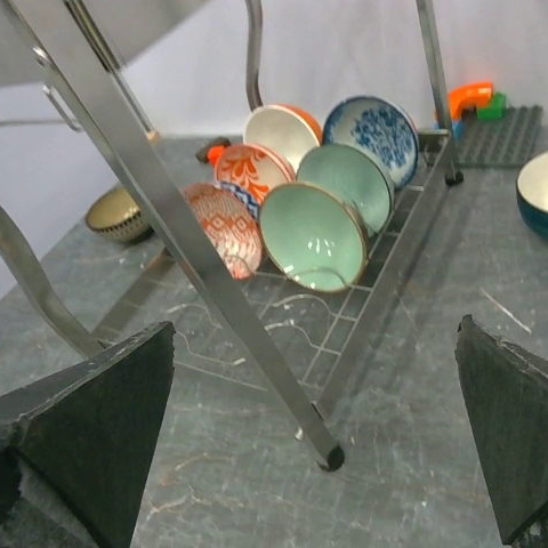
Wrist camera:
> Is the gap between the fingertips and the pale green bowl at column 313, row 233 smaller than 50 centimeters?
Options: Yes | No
Yes
